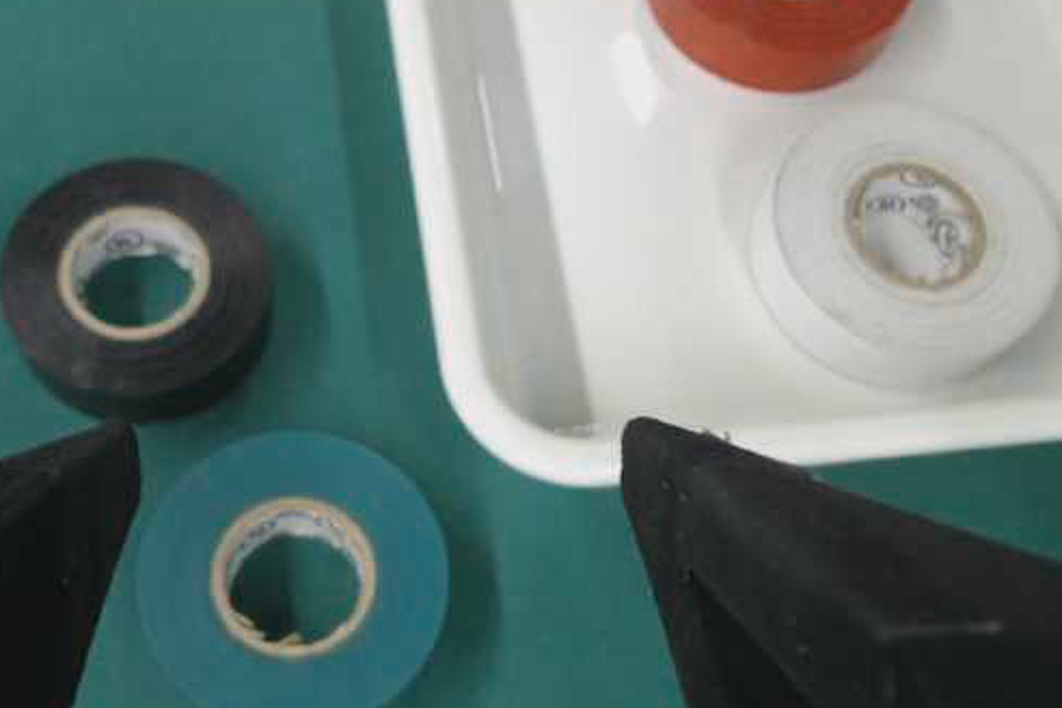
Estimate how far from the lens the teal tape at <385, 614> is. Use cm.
That's 31 cm.
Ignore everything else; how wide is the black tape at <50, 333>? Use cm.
Best guess: 7 cm.
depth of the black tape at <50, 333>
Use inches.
Approximately 13 in.
